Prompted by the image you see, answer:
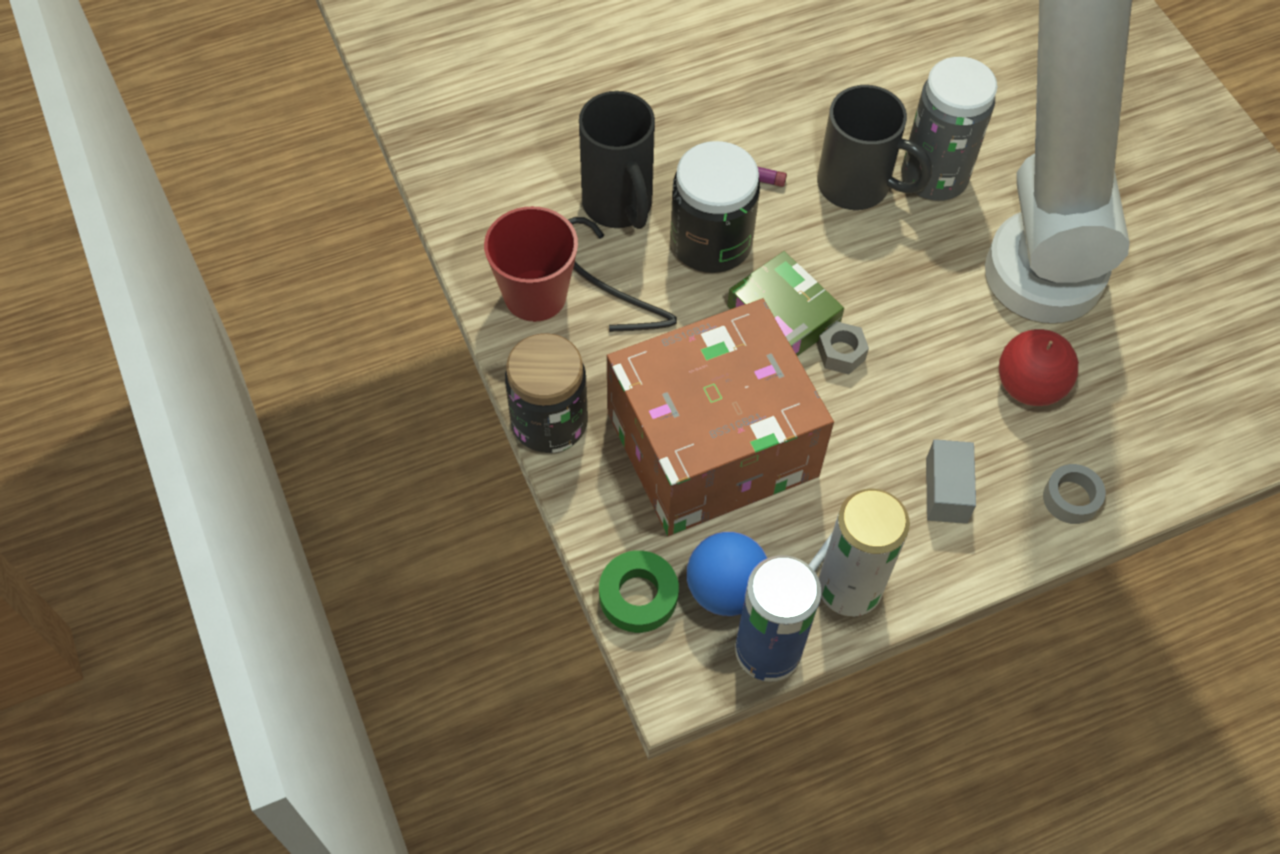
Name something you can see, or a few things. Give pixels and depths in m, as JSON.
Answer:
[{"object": "jar", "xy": [951, 125], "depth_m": 1.266}]

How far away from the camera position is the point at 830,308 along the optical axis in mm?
1268

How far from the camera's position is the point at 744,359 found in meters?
1.161

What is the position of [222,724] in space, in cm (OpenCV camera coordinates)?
(-57.9, 41.2, 198.1)

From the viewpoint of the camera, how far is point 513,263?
1297 millimetres

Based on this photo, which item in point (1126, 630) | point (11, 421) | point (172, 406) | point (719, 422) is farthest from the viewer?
point (11, 421)

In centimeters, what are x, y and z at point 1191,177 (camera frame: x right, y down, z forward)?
(53.3, -24.1, 138.2)

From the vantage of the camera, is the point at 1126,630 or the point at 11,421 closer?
the point at 1126,630

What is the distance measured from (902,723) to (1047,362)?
91.5 centimetres

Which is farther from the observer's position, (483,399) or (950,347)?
(483,399)

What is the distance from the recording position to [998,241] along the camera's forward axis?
4.262ft

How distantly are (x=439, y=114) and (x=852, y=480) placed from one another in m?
0.552

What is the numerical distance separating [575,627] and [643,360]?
965 mm

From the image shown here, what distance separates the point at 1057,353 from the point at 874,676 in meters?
0.915

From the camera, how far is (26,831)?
1908mm

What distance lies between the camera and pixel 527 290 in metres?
1.232

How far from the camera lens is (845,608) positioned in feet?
3.747

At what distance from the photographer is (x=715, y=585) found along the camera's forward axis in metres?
1.109
